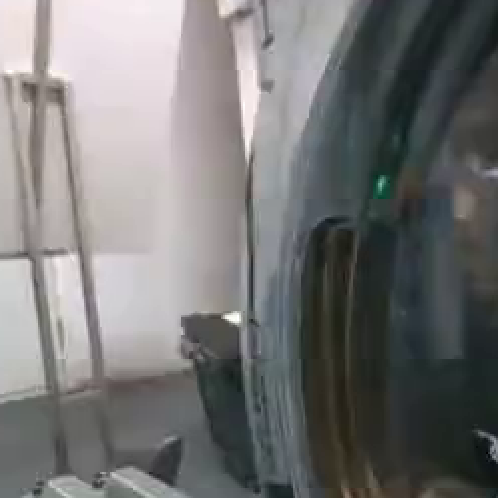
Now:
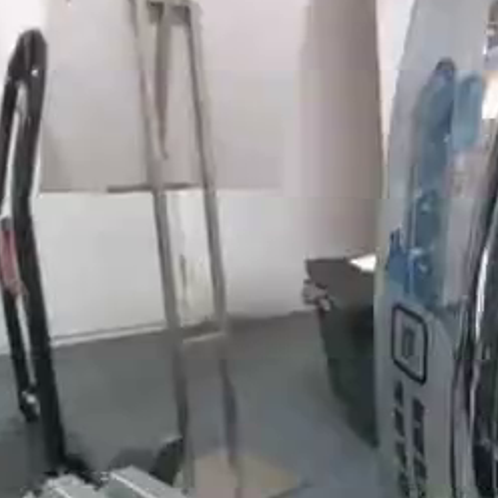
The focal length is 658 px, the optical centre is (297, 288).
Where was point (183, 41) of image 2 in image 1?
[58, 119]
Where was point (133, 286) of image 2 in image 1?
[11, 349]
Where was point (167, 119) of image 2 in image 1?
[43, 189]
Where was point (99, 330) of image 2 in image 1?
out of view
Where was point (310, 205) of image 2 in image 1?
[188, 266]
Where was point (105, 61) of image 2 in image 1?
out of view
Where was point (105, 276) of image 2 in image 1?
out of view
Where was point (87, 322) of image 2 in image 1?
out of view
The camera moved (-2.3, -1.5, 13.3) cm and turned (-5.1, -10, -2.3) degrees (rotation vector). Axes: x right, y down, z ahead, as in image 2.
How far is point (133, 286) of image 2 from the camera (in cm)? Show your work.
In image 1: (11, 349)
Lens distortion: small
Without the rotation = (11, 349) rotated by (5.1, 10, 2.3) degrees = (139, 280)
Parallax in x = 139 - 133 = 6 px, too small to triangulate
Estimated depth: about 312.7 cm
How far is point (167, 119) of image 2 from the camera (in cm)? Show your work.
In image 1: (43, 189)
Lens distortion: small
Without the rotation = (43, 189) rotated by (5.1, 10, 2.3) degrees = (170, 127)
Parallax in y = 127 - 119 = 8 px, too small to triangulate
Estimated depth: about 139.6 cm
